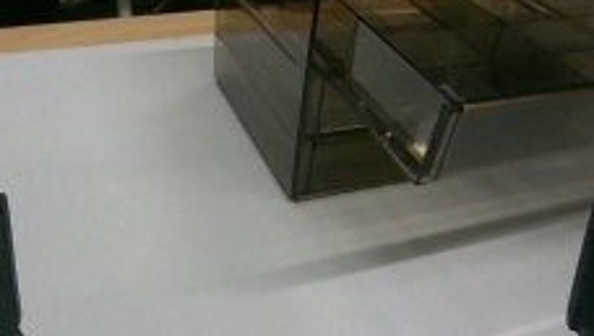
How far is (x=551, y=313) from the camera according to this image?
0.238 metres

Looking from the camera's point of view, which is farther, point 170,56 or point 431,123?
point 170,56

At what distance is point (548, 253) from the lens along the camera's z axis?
26.7 centimetres

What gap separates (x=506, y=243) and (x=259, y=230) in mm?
114

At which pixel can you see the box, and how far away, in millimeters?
[418, 79], 185 millimeters

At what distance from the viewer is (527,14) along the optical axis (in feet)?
0.883

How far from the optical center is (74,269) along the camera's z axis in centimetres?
22.7

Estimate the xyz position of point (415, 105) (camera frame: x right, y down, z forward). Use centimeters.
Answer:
(3.7, -2.0, 18.8)

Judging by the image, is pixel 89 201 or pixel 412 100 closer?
pixel 412 100

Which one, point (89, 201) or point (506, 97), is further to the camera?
point (89, 201)

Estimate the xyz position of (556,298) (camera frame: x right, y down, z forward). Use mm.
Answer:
(107, 55, 245)

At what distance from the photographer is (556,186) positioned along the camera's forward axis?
31.1 centimetres

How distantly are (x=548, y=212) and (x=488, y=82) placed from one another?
7.2 centimetres

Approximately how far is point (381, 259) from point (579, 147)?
0.292 ft

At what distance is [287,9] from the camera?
0.251 m

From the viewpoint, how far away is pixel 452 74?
0.882ft

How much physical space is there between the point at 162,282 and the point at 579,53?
23.0 centimetres

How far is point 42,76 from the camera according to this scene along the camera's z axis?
35.5 centimetres
